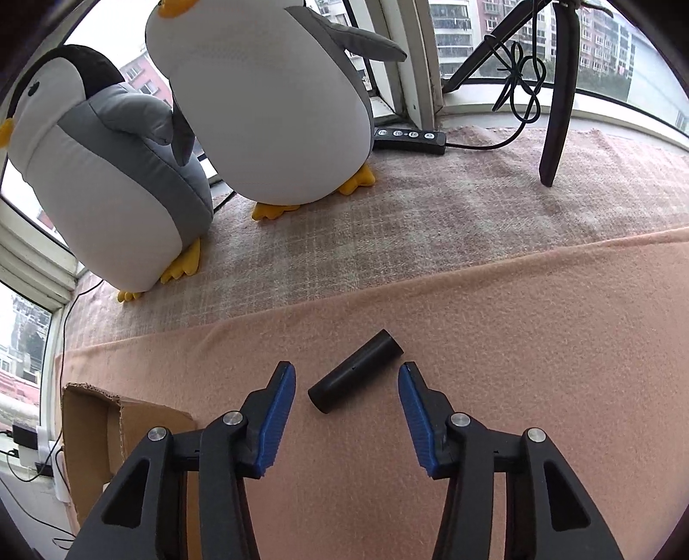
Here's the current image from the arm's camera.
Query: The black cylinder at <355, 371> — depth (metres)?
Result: 0.126 m.
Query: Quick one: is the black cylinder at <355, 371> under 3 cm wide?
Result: Yes.
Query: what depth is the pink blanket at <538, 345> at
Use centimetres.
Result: 11.5 cm.
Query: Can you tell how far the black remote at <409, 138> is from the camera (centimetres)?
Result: 19.1 cm.
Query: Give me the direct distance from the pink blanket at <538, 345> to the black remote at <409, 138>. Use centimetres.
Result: 18.5 cm.
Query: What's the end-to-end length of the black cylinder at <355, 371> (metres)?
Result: 0.051 m.
